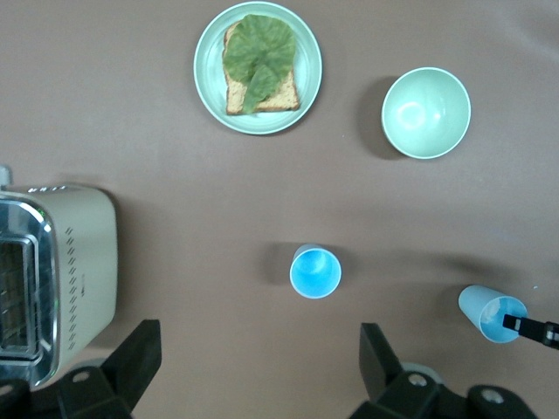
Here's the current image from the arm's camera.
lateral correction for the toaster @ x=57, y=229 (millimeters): 265 left
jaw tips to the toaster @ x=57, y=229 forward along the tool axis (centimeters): 24.8
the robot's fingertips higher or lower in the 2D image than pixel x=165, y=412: higher
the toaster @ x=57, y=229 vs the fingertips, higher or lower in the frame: higher
